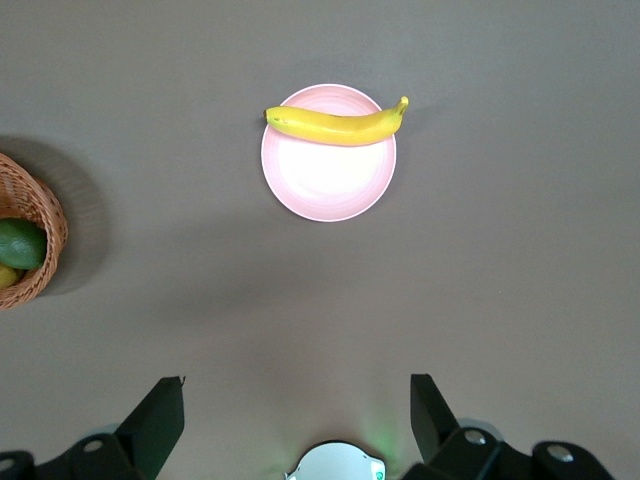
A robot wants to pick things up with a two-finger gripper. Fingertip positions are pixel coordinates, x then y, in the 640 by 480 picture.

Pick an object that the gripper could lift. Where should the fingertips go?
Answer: [[330, 107], [332, 152]]

